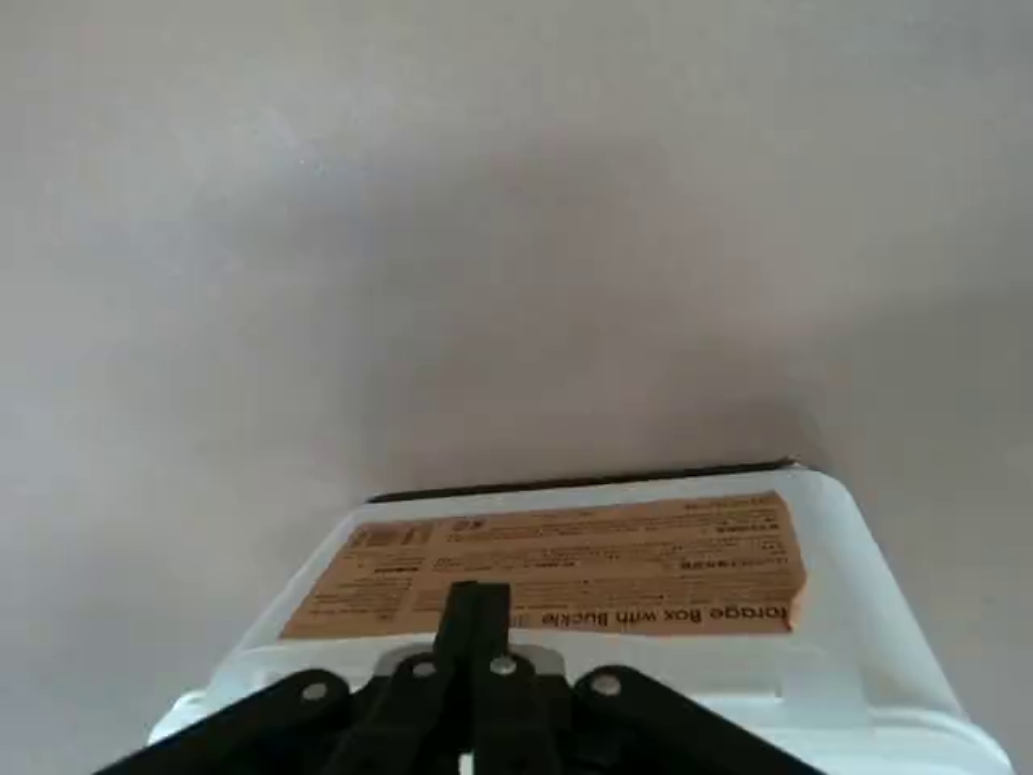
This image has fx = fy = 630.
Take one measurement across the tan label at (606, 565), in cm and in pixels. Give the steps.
True size ≈ 15.2 cm
Opposite edges: (325, 571), (801, 562)
Apparent size = √((801 − 325)² + (571 − 562)²) = 476 px
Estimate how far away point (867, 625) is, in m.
0.144
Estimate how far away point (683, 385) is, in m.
0.215
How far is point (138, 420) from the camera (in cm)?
27.7
